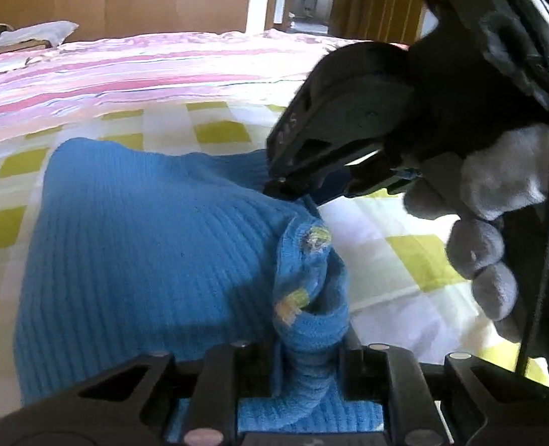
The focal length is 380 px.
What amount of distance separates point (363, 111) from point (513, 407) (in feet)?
0.359

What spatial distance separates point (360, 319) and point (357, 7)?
322.1cm

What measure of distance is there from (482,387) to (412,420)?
0.071 feet

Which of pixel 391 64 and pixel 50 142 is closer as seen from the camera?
pixel 391 64

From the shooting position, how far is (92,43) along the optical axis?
2.992 ft

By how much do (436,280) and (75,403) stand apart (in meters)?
0.251

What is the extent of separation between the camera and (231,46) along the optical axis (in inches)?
34.46

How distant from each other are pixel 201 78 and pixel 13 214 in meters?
0.436

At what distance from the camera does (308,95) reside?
0.444 feet

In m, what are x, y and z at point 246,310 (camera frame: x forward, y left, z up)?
(0.156, 0.012, -0.037)

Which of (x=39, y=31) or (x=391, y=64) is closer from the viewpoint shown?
(x=391, y=64)

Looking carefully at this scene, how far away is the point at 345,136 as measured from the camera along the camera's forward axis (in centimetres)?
14.8

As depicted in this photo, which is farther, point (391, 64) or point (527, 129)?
point (391, 64)

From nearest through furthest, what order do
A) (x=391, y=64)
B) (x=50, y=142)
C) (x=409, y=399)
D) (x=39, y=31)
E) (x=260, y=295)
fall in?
(x=409, y=399), (x=391, y=64), (x=260, y=295), (x=50, y=142), (x=39, y=31)

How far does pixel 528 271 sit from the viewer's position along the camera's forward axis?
0.102 metres

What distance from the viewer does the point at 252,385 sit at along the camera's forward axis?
10.0 centimetres

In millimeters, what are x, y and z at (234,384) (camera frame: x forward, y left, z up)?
(79, 10, -36)

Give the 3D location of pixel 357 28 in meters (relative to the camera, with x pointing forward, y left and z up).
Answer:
(2.807, -0.657, 1.649)

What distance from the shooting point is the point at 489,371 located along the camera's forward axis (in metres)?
0.076

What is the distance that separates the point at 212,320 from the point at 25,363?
0.088m

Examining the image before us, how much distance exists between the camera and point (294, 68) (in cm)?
73.0

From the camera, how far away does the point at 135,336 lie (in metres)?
0.142

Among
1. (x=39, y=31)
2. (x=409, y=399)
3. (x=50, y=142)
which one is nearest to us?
(x=409, y=399)
